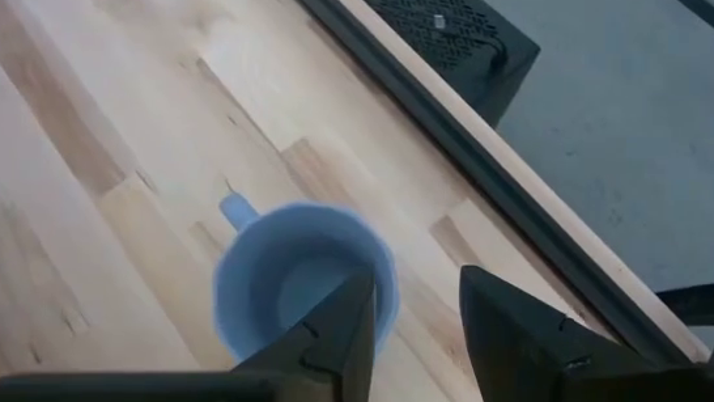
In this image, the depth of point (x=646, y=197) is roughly 1.15 meters.
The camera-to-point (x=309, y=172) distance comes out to 0.33 meters.
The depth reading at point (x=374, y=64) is 0.34 meters.
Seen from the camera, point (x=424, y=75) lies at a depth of 0.33 meters.
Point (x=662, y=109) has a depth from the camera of 1.23 meters.
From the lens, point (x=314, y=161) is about 0.33 meters away.
